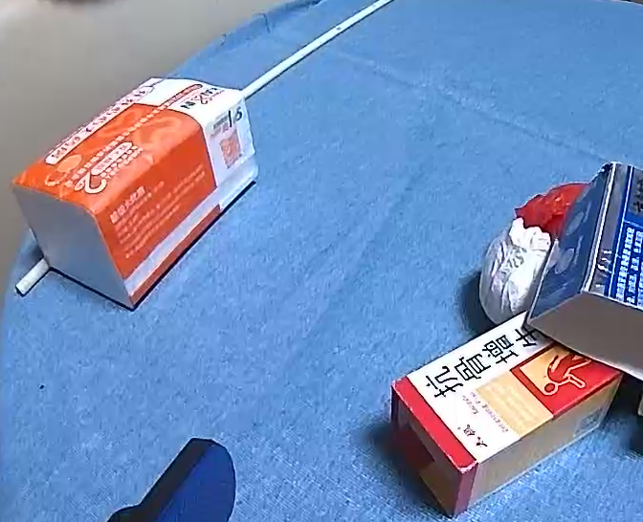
**Question:** The white straw located at x=328, y=36 is how far from the camera?
**Answer:** about 588 mm

**Question:** Tell me which of point x=177, y=500 and point x=126, y=131 is more distant from the lens.
**Answer:** point x=126, y=131

**Question:** I need to know which is nearer the camera, the orange-white box located at x=138, y=185 or the blue box located at x=640, y=271.
**Answer:** the blue box

**Question:** Which is farther away in this picture, the red-and-yellow box located at x=506, y=415 or point x=90, y=197?
**Answer:** point x=90, y=197

**Question:** What is the depth value of point x=189, y=289?
**Answer:** about 333 mm

**Question:** camera to point x=145, y=40 distance pls
**Answer:** about 564 mm

